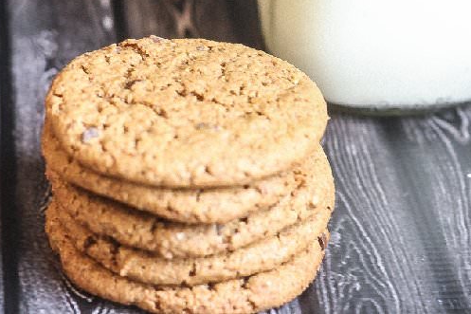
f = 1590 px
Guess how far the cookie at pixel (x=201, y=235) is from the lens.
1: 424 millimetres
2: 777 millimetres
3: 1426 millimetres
1: 424 millimetres
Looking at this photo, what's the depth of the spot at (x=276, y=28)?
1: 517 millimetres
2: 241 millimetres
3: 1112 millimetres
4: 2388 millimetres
1: 517 millimetres
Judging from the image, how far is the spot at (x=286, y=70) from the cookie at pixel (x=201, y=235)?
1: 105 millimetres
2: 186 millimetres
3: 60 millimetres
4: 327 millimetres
3: 60 millimetres
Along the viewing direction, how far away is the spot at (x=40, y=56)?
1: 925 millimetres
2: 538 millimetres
2: 538 millimetres
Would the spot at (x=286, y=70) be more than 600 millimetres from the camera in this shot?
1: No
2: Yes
1: No
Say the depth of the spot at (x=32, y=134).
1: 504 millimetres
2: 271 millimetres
1: 504 millimetres
